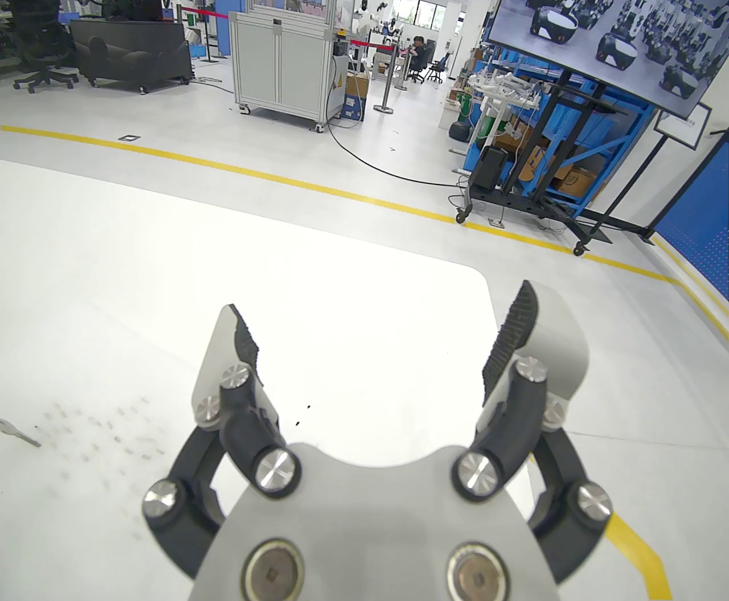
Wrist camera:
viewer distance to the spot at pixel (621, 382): 120.4 centimetres
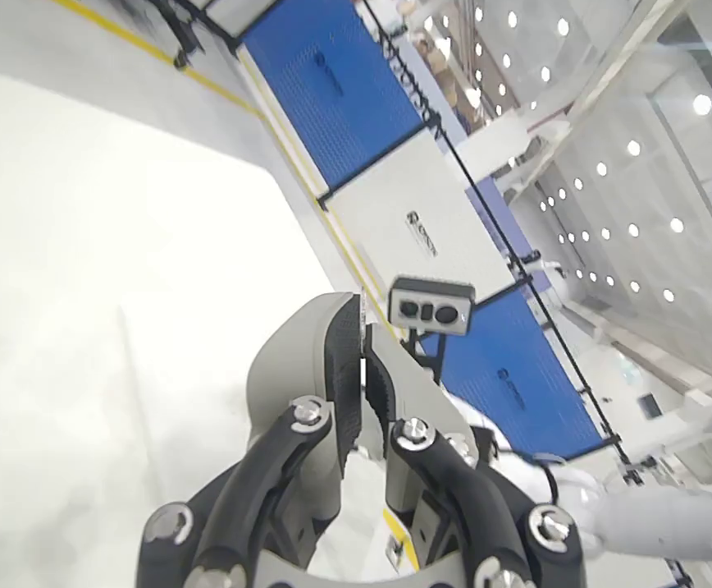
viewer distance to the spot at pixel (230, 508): 6.9 centimetres
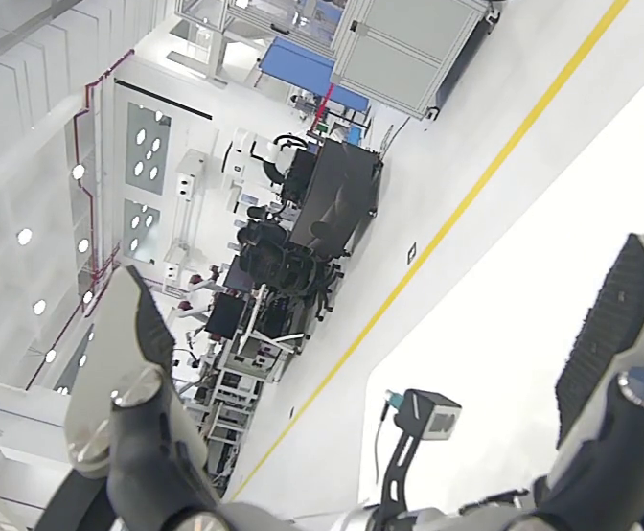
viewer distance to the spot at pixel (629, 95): 141.8 centimetres
